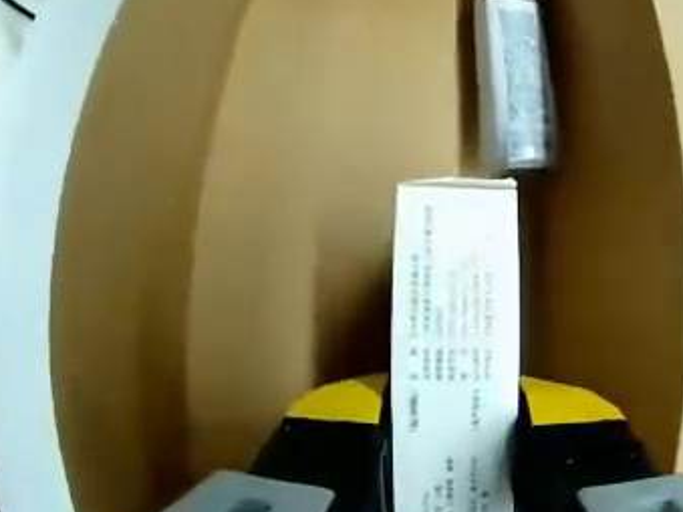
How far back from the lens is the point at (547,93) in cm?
14.1 cm
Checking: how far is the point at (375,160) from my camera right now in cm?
17.3 cm
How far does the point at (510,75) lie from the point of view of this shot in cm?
14.3 cm
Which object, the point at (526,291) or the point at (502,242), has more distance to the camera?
The point at (526,291)
